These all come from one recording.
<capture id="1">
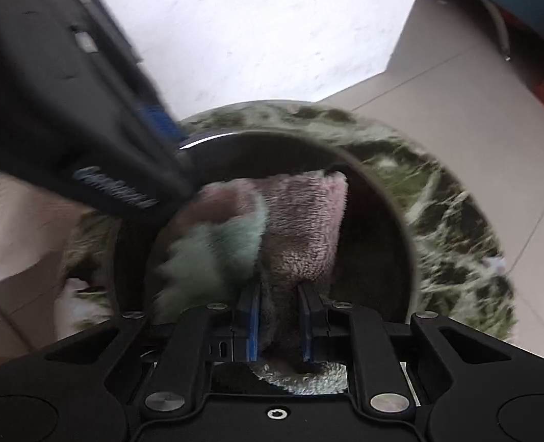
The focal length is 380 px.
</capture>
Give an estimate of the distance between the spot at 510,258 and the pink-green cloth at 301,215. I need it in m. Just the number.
0.966
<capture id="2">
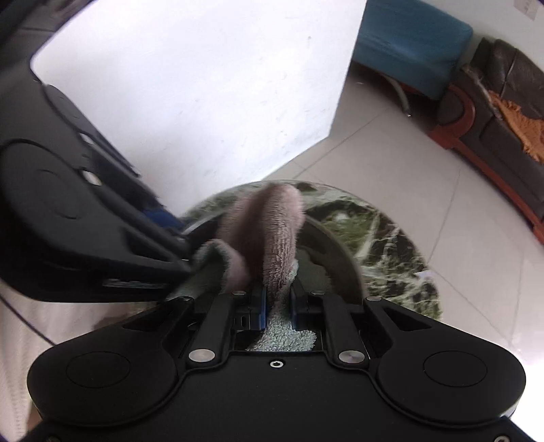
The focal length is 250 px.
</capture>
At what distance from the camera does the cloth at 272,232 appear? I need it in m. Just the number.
0.130
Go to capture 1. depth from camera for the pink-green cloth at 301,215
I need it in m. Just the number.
0.145
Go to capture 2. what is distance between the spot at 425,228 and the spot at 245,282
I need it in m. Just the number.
1.051
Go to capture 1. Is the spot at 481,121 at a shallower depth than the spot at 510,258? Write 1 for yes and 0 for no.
0
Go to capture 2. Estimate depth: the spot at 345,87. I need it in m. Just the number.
1.578
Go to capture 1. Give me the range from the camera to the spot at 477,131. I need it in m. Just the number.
1.088
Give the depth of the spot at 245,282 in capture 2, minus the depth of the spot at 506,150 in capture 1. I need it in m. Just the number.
-0.942
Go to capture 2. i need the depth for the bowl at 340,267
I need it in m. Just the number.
0.144
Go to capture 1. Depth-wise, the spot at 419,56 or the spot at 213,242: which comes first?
spot at 213,242
